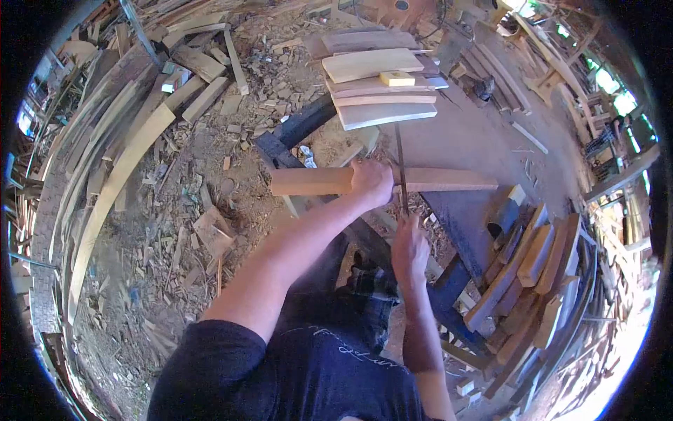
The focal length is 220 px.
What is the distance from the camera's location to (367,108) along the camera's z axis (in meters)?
0.47

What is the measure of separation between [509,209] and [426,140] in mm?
291

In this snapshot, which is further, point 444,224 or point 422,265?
point 444,224

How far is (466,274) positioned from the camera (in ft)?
1.37

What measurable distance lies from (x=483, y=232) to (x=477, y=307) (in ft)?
0.58

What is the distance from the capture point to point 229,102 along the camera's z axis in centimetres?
130.7

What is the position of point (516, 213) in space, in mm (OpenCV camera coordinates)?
(477, 5, 424)

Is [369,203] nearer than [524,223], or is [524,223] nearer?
[369,203]

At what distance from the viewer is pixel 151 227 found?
1.02 m

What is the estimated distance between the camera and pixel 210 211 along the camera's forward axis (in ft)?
3.61

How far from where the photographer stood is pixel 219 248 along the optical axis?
3.316 feet

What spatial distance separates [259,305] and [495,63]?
2.79 meters

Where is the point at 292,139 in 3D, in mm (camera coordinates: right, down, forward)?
(-107, -175, 499)

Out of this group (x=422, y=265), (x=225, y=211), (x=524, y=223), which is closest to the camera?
(x=422, y=265)

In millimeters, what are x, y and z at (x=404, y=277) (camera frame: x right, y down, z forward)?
(118, 116, 353)

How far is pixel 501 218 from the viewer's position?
423mm

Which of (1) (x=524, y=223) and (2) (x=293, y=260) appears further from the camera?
(1) (x=524, y=223)

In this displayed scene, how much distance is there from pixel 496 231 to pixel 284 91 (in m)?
1.54

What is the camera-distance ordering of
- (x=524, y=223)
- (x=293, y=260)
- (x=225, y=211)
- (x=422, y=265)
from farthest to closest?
(x=225, y=211) → (x=524, y=223) → (x=422, y=265) → (x=293, y=260)

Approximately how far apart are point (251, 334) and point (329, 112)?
20.76 inches

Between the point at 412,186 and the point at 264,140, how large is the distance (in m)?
0.36

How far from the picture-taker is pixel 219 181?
1154 millimetres

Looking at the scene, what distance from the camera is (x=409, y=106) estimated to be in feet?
1.58
